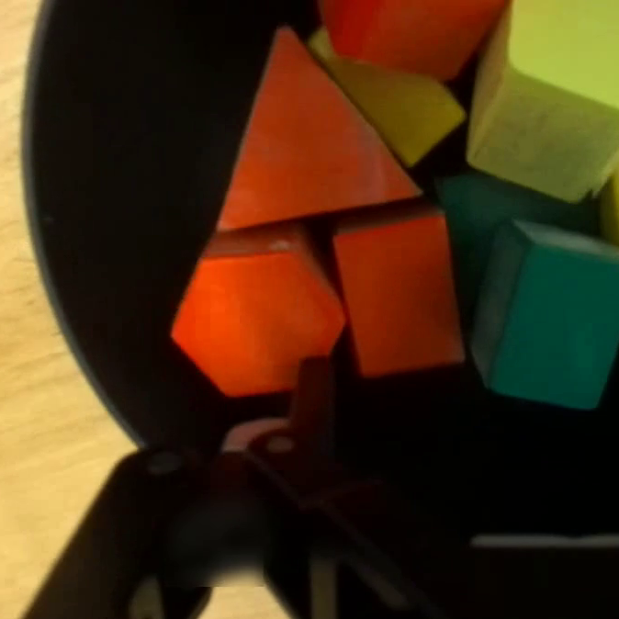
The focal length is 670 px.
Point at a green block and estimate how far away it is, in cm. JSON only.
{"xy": [561, 318], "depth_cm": 13.3}
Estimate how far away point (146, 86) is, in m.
0.148
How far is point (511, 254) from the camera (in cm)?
13.9
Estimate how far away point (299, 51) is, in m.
0.141
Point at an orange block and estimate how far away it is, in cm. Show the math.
Location: (257, 318)
Edges: (173, 337), (341, 307)
Size in the image = sqrt((341 - 173)^2 + (337 - 307)^2) = 171 px
Actual size: about 3.9 cm
Distance = focal length * actual size / size in the image = 670 * 3.9 / 171 = 15.3 cm
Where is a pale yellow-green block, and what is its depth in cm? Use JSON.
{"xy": [574, 82], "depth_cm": 12.1}
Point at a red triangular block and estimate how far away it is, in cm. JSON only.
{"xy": [312, 152], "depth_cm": 14.7}
